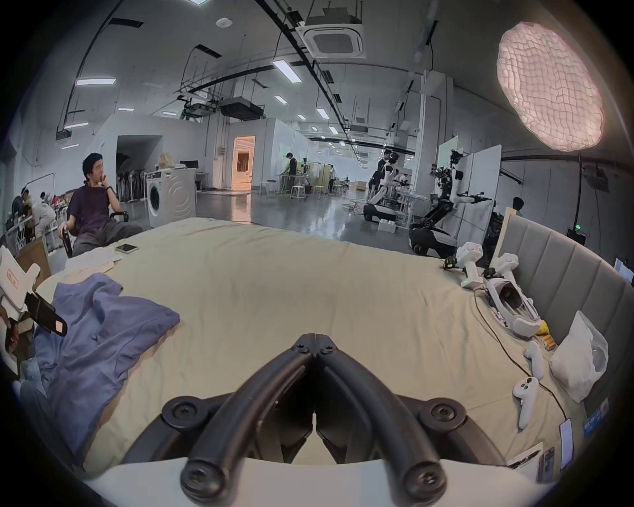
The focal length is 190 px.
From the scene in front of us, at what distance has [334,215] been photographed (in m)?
4.035

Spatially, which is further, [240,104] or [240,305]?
[240,104]

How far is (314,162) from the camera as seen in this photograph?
6514 mm

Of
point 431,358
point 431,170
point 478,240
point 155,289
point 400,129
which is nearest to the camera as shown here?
point 431,358

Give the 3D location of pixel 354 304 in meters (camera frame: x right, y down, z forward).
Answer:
(0.096, 0.130, 0.466)

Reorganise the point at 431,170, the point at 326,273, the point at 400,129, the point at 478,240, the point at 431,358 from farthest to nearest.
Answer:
1. the point at 400,129
2. the point at 431,170
3. the point at 478,240
4. the point at 326,273
5. the point at 431,358

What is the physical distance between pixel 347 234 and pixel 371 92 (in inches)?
241.70

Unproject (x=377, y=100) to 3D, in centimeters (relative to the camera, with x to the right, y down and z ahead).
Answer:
(228.5, -576.6, 526.3)

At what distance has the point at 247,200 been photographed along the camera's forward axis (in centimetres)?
494.1

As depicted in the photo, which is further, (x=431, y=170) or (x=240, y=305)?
(x=431, y=170)

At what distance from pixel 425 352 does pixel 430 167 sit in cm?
587.3

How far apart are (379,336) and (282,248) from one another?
0.523 metres

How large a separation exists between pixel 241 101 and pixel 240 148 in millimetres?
2086

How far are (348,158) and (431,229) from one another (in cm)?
511.8

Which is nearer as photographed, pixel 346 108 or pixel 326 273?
pixel 326 273

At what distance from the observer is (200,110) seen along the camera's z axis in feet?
15.255

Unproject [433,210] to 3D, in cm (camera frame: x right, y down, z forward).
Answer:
(160.5, -60.5, 223.7)

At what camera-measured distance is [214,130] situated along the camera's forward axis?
5.479m

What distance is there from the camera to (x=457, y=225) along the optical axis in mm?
2756

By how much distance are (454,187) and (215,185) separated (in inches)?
297.46

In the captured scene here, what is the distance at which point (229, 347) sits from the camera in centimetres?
29.3

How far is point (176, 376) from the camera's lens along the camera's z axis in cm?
20.5

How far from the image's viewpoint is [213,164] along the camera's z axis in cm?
601.0
